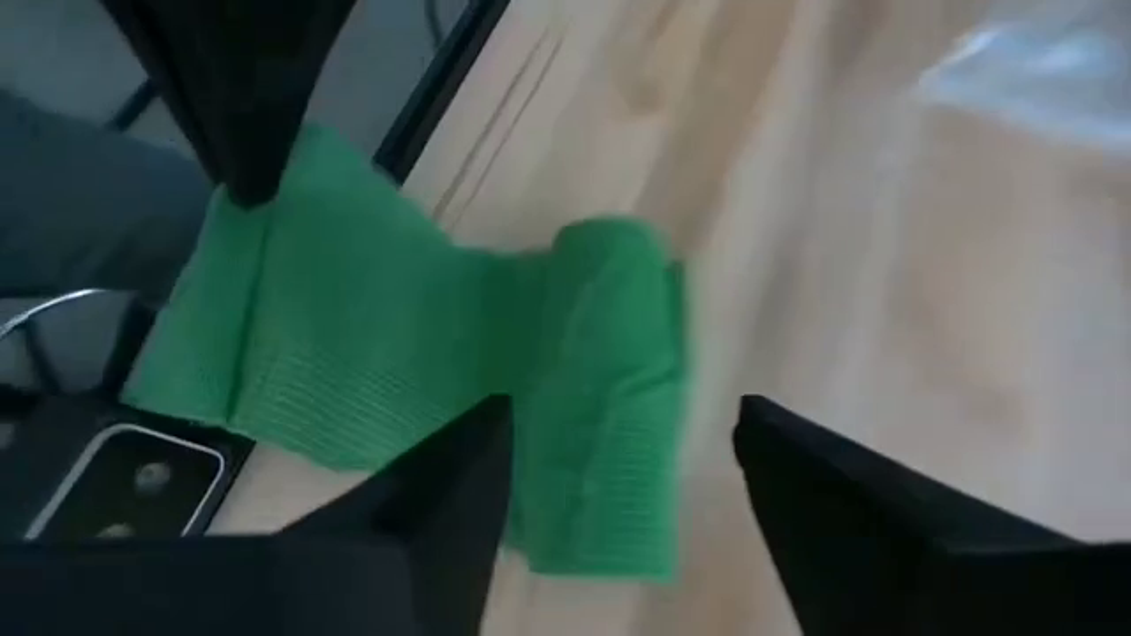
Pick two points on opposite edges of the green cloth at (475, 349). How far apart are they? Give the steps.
Real size ≈ 15.6 cm
Opposite edges: (200, 237), (679, 433)
Size in the image = √((679 − 200)² + (433 − 237)²) = 518 px
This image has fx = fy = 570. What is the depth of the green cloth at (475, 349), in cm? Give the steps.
Distance = focal length × real size / size in the image = 570 × 15.6 / 518 = 17.2 cm
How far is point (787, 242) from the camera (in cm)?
20.2
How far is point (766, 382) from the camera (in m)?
0.18
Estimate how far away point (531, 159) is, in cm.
23.5
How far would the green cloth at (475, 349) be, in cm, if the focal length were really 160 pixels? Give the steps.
Distance = focal length × real size / size in the image = 160 × 15.6 / 518 = 4.8 cm
